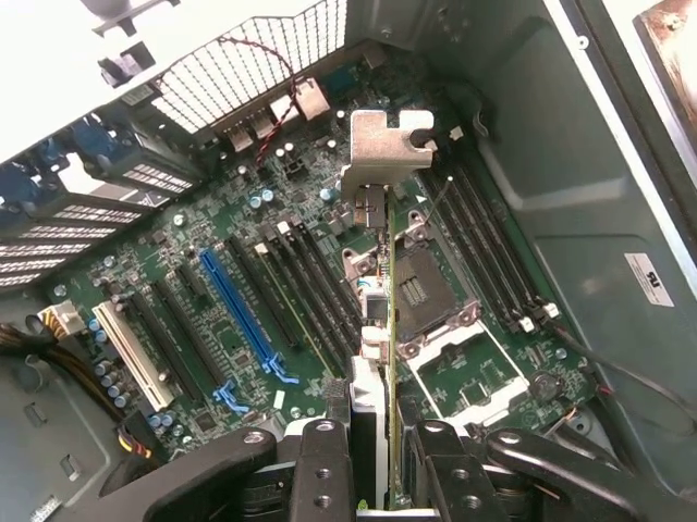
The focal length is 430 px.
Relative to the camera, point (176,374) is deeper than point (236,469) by 0.214 m.
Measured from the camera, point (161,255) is 0.309 m away.
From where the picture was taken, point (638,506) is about 0.079 m away.
